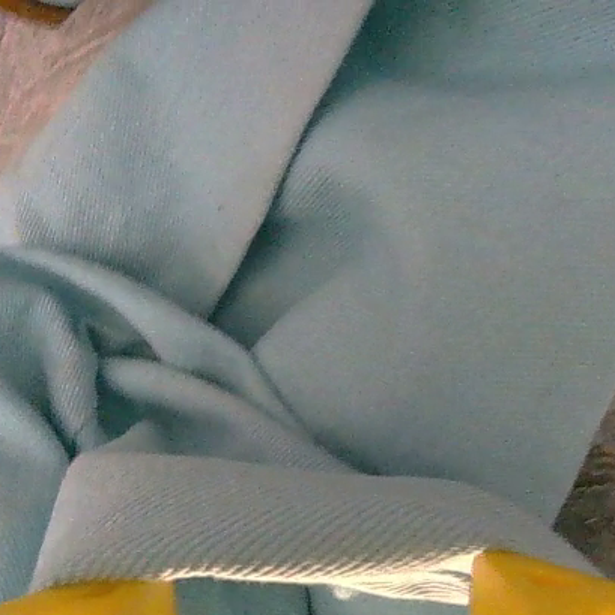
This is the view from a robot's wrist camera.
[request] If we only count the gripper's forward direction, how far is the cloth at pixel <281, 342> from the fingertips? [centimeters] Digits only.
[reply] 7.9
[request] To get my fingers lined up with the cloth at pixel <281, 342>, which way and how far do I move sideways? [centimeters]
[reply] left by 1.0
